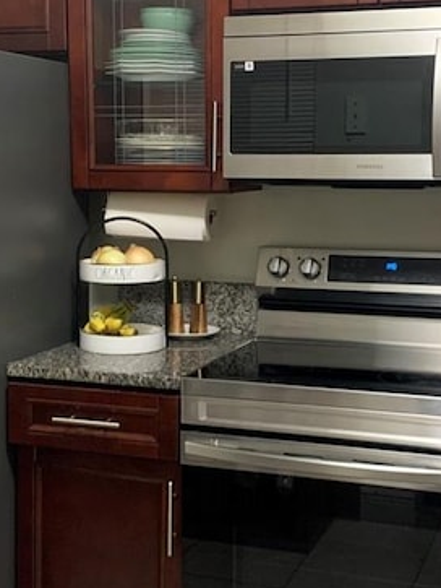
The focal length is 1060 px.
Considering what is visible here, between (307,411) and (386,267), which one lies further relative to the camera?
(386,267)

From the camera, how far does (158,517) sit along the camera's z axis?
259 centimetres

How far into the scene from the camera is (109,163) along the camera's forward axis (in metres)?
2.90

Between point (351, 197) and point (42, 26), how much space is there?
96cm

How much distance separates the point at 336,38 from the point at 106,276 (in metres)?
0.86

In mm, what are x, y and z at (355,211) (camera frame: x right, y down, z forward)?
(379, -229, 2950)

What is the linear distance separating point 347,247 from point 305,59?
58 cm

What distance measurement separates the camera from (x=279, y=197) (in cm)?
303

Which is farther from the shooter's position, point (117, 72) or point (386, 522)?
point (117, 72)

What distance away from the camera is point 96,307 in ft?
10.1

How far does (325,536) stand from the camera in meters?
2.39

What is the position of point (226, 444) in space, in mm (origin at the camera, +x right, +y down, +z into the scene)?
(14, 350, 2470)

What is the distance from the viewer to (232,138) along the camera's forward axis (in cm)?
270

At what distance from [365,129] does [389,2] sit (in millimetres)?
311

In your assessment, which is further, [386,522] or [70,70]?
[70,70]

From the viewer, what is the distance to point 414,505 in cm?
231

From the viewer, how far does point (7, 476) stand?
2.70 m

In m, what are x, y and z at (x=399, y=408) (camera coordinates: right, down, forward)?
(0.39, 0.25, 2.30)

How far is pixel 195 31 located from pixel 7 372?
1.00 metres

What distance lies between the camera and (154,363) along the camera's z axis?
2694mm

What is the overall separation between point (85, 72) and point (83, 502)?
1.14m
